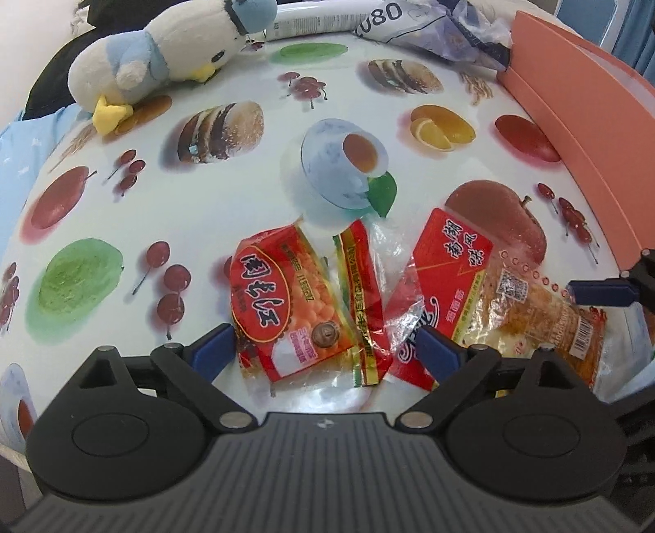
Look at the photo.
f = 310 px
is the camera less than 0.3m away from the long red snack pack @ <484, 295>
Yes

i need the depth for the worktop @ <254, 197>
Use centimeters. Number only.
21.0

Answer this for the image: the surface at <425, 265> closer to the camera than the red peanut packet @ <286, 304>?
No

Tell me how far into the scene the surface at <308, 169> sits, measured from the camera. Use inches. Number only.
8.9

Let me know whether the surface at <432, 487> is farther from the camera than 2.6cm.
Yes

